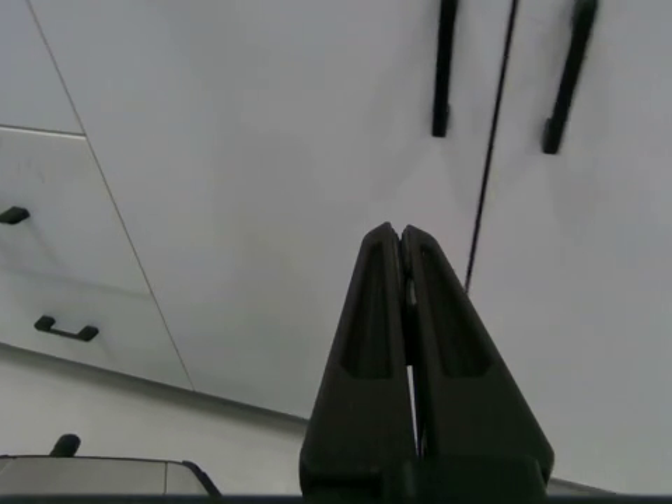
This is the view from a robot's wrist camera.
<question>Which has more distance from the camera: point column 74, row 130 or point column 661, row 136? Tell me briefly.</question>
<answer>Probably point column 74, row 130.</answer>
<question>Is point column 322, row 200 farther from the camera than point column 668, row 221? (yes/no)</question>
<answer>yes</answer>
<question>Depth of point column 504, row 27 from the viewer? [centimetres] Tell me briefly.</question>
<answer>Estimated at 29.3 cm.</answer>
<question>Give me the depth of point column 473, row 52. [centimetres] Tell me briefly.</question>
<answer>Depth: 30.9 cm.</answer>
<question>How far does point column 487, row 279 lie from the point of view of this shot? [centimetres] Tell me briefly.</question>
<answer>41.8 cm, roughly.</answer>
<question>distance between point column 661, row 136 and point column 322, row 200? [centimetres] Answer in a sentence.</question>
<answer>I get 27.3 cm.</answer>
